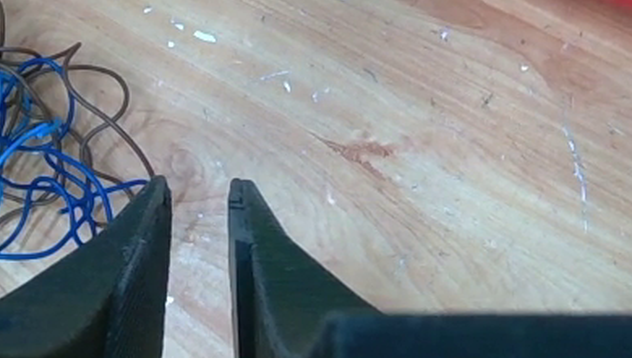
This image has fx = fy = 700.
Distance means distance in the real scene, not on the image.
1. How far from the spot at pixel <298, 29> is the spot at pixel <627, 217>?
About 12.7 cm.
2. What is the depth value of the spot at pixel <298, 29>?
About 25.8 cm.
3. So how far away from us is the spot at pixel <81, 52> in this picture?
About 26.4 cm.
4. Would you say the spot at pixel <605, 204> sits under 20 cm away from the camera? True or false?
False.
5. The spot at pixel <258, 167> is how far from the camera?
About 25.0 cm.
6. which one closer to camera, the spot at pixel <268, 229> or the spot at pixel <627, 217>?
The spot at pixel <268, 229>.
7. What's the distance between the spot at pixel <200, 284> and the spot at pixel <258, 167>?
About 4.6 cm.
8. How far does the spot at pixel <200, 284> lie from the point of view of this shot?
About 24.5 cm.
